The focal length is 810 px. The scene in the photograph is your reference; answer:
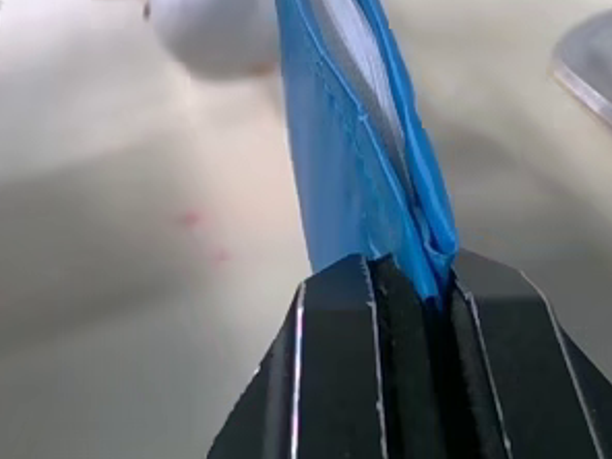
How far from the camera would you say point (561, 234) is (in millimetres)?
252

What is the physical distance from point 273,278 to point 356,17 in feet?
0.453

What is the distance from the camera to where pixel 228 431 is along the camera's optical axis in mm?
67

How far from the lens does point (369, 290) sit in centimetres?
7.7

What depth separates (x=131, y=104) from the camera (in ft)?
1.301

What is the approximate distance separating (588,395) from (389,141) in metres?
0.046

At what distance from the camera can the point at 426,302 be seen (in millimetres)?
80

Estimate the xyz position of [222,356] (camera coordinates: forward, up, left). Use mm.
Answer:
(236, -37, 25)

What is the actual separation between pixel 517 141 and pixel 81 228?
169mm

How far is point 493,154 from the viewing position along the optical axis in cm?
29.5

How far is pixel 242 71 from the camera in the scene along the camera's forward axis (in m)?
0.268

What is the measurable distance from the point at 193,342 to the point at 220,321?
0.011 metres

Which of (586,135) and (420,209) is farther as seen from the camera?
(586,135)

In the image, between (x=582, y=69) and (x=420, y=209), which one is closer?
(x=420, y=209)

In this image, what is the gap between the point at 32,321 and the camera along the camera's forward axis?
26.9 centimetres

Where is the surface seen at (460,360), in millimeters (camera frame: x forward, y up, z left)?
(71, -11, -13)

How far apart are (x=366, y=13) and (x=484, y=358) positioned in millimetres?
85

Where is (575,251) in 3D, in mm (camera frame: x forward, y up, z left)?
(244, -6, -82)

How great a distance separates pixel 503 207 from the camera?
0.880 ft

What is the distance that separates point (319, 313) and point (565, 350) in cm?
2.2
